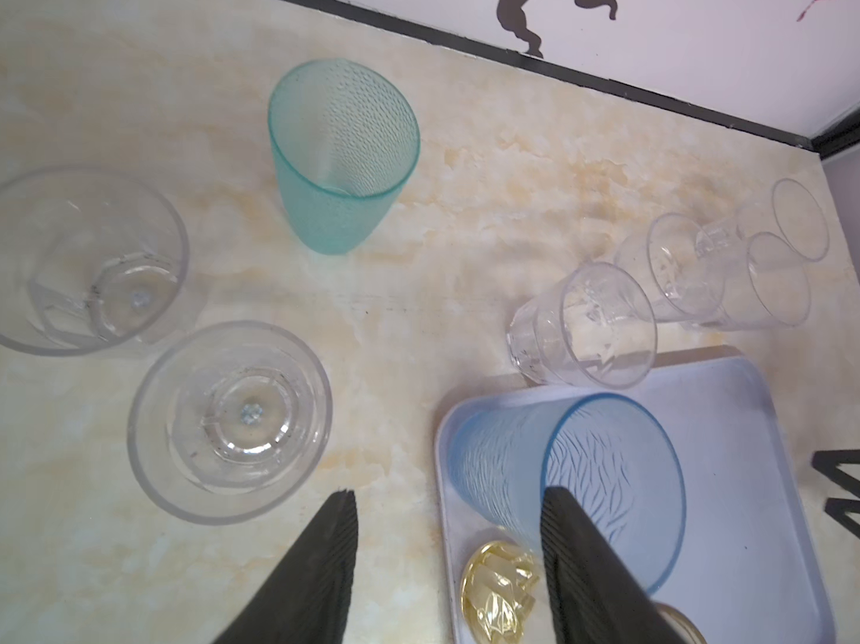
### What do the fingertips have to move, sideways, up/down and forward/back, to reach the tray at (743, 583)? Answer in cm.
27.5 cm right / 30.2 cm down / 14.6 cm forward

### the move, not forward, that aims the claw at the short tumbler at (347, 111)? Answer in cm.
5.7 cm left / 7.1 cm up

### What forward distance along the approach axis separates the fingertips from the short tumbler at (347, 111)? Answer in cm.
19.9 cm

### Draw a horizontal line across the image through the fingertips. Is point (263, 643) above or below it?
below

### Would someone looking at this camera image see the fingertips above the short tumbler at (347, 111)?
no

